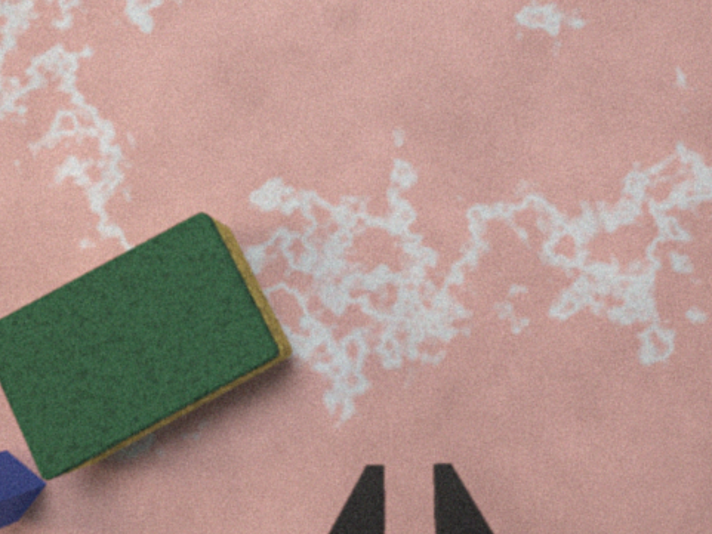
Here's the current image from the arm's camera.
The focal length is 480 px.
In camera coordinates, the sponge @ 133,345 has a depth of 204 millimetres.
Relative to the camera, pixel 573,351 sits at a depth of 205 millimetres.
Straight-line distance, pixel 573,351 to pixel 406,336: 75 millimetres.
